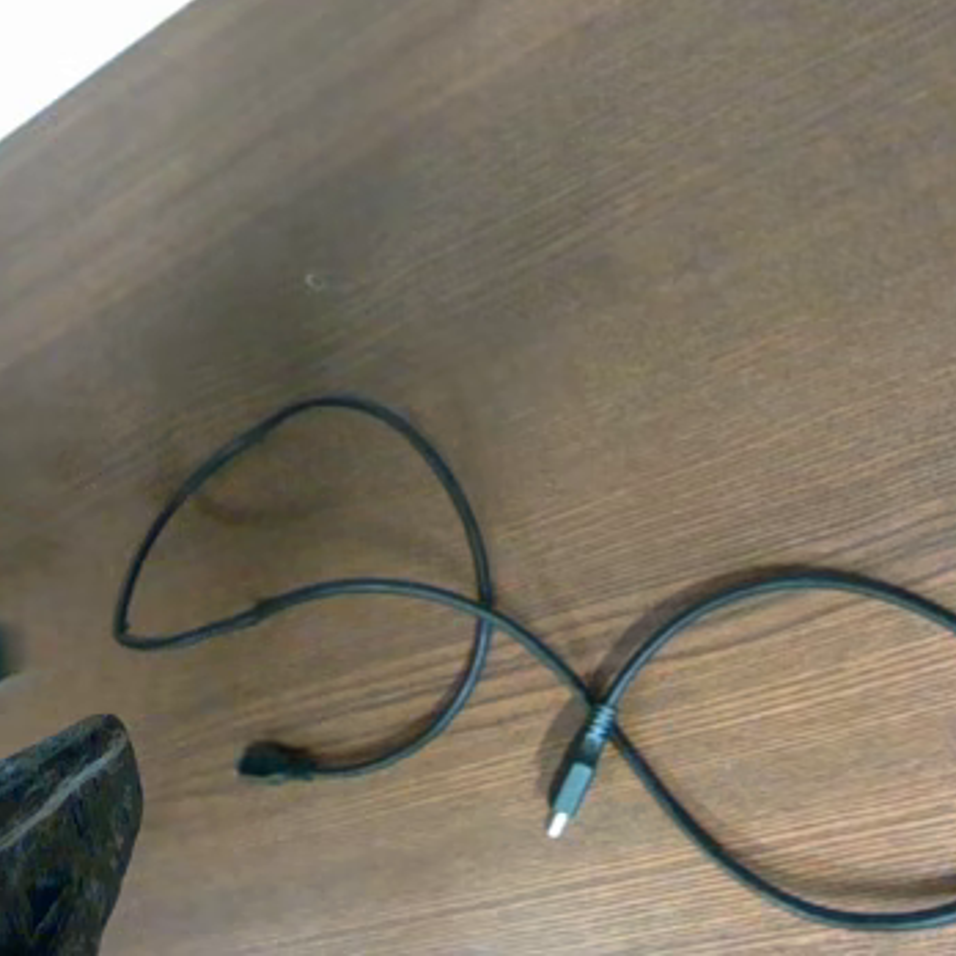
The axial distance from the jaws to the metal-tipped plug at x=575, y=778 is 184 mm.
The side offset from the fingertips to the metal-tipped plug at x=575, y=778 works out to 2 mm to the left.
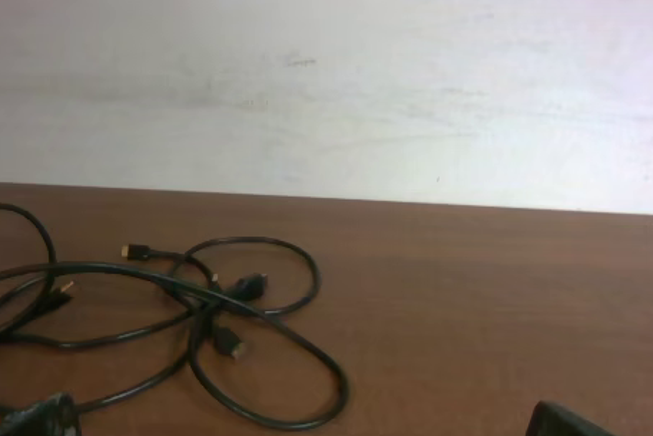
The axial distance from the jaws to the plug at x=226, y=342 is 225 mm.
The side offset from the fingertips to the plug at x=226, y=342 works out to 66 mm to the left.
